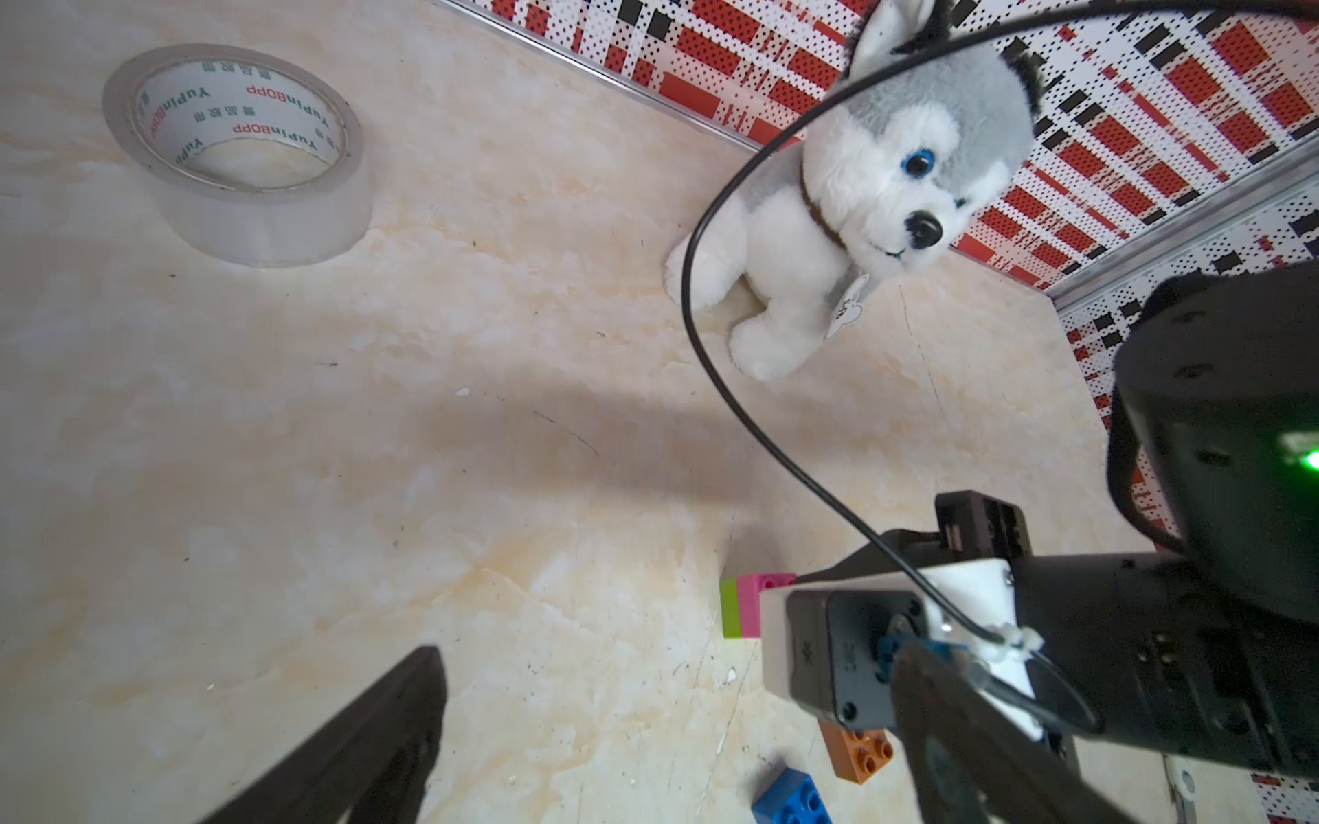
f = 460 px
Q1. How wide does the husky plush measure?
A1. Around 97 millimeters, I'd say.

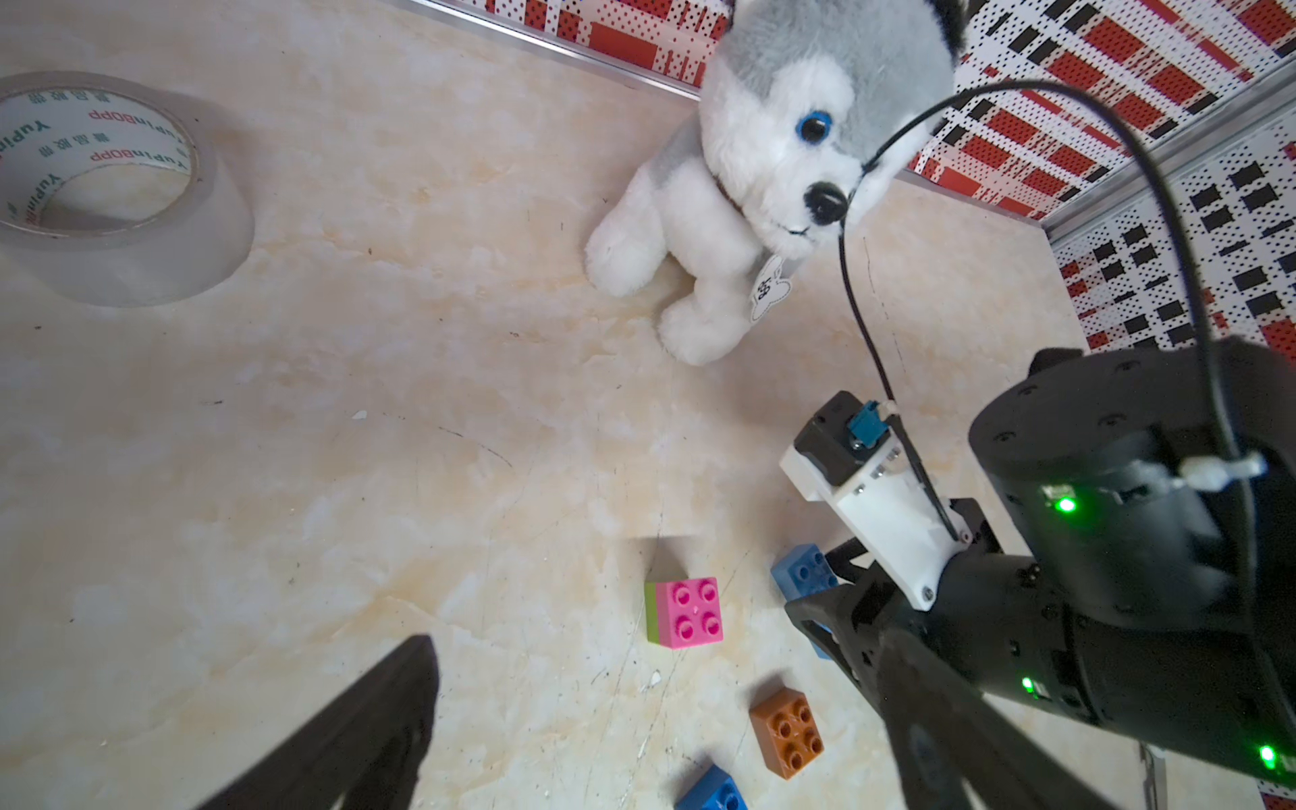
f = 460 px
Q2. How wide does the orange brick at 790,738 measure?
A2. Around 35 millimeters, I'd say.

